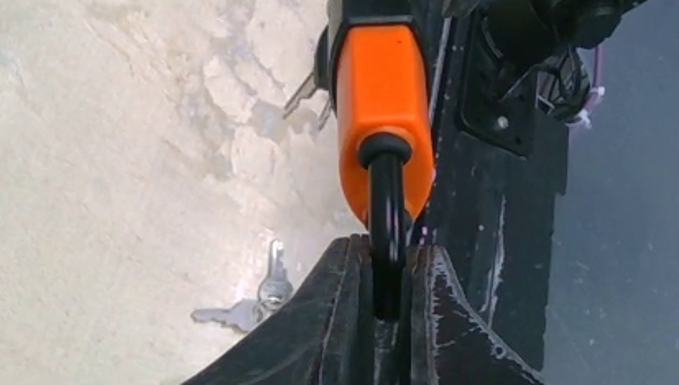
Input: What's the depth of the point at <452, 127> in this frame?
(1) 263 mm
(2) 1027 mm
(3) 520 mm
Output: (3)
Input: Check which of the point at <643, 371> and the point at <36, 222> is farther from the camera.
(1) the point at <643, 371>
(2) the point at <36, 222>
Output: (1)
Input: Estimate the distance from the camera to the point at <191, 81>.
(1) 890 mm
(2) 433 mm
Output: (2)
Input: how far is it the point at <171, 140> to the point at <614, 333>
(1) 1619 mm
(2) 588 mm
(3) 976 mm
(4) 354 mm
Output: (4)
